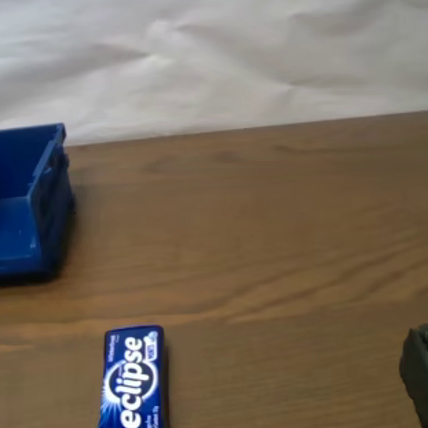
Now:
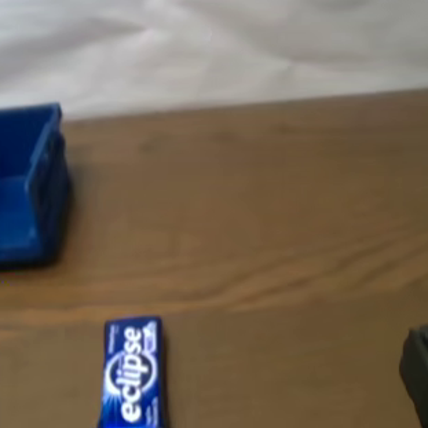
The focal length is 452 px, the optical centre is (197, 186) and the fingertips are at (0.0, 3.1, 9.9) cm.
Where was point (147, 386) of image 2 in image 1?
[148, 394]
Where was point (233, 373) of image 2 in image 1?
[236, 383]
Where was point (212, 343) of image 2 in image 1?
[215, 353]
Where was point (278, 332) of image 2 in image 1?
[282, 342]
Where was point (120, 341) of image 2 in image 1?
[120, 350]
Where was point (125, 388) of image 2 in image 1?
[125, 396]
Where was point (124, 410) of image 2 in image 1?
[124, 418]
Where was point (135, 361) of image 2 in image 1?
[136, 369]
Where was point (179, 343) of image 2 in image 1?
[181, 353]
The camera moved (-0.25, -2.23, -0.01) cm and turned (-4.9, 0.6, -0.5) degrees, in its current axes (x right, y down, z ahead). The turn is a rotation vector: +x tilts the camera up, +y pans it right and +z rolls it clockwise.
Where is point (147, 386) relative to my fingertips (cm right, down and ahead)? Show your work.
In image 1: (148, 394)
Lens distortion: small
Without the rotation = (148, 394) rotated by (4.9, -0.6, 0.5) degrees = (143, 349)
Disparity in y = 349 - 386 = -37 px
Pixels from centre = 349 - 186 = 163 px
Depth = (focal length * move down - pixels from centre * move ahead) / disparity = (452 * (-2.23) - 163 * (-0.01)) / (-37) = (-1007.96 - (-1.63)) / (-37) = -1006.33 / (-37) = 27.2 cm
Right of the camera = (x - centre x) * depth / focal length = (147 - 197) * 27.2 / 452 = -3.0 cm
Down from the camera = (y - centre y) * depth / focal length = (386 - 186) * 27.2 / 452 = 12.0 cm
Offset = (right, down, depth) - fingertips = (-3.0, 12.0, 27.2) - (0.0, 3.1, 9.9) = (-3.0, 8.9, 17.3) cm
Would closing now pinch that exact spot? no
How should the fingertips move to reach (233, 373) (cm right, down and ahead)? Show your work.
In image 1: (236, 383)
Lens distortion: small
Without the rotation = (236, 383) rotated by (4.9, -0.6, 0.5) degrees = (229, 339)
Disparity in y = 339 - 373 = -34 px
Pixels from centre = 339 - 186 = 153 px
Depth = (focal length * move down - pixels from centre * move ahead) / disparity = (452 * (-2.23) - 153 * (-0.01)) / (-34) = (-1007.96 - (-1.53)) / (-34) = -1006.43 / (-34) = 29.6 cm
Right of the camera = (x - centre x) * depth / focal length = (233 - 197) * 29.6 / 452 = 2.4 cm
Down from the camera = (y - centre y) * depth / focal length = (373 - 186) * 29.6 / 452 = 12.2 cm
Offset = (right, down, depth) - fingertips = (2.4, 12.2, 29.6) - (0.0, 3.1, 9.9) = (2.4, 9.1, 19.7) cm
Would closing now pinch that exact spot? no
